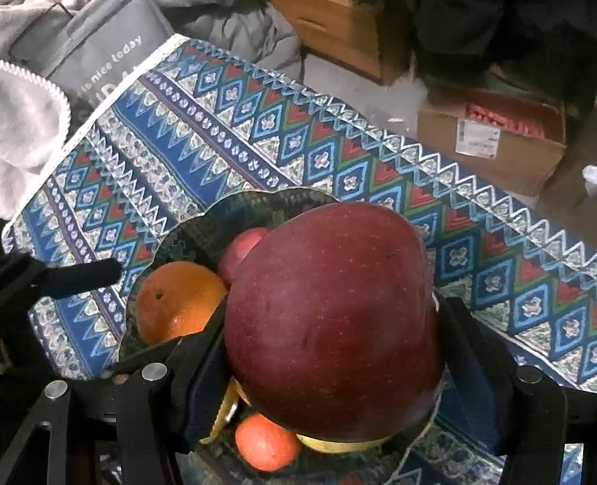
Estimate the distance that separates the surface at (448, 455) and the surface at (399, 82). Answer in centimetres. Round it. 78 cm.
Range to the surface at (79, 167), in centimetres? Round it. 40 cm.
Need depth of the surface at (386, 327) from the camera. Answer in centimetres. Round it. 9 cm.
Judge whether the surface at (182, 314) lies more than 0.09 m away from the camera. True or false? True.
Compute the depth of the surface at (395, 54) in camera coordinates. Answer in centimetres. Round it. 69 cm.
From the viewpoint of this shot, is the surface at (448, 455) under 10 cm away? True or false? False.
